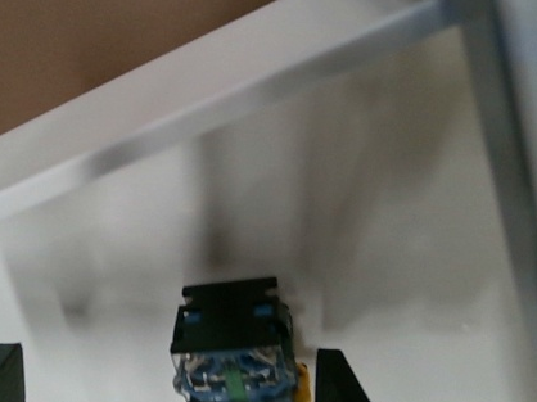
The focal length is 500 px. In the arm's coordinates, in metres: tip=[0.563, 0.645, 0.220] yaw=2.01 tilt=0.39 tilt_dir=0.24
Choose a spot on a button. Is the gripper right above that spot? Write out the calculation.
Button: at (231, 360)
Spot straight below the gripper: (173, 357)
Gap right in the picture ≈ 0.020 m
Gap up in the picture ≈ 0.014 m
Picture right, in the arm's axes = (cos(yaw), sin(yaw)) = (cos(2.01), sin(2.01)) = (-0.425, 0.905)
Picture up, in the arm's axes = (-sin(yaw), cos(yaw)) = (-0.905, -0.425)
Move = gap right · picture right + gap up · picture up = 0.020 · (-0.425, 0.905) + 0.014 · (-0.905, -0.425) = (-0.021, 0.012) m
New position = tip + move = (0.563, 0.645) + (-0.021, 0.012) = (0.542, 0.657) m
Length of the move = √((-0.021)² + 0.012²) = 0.024 m
Lined up (within 0.02 m)? 0.024 ≥ 0.02, so no
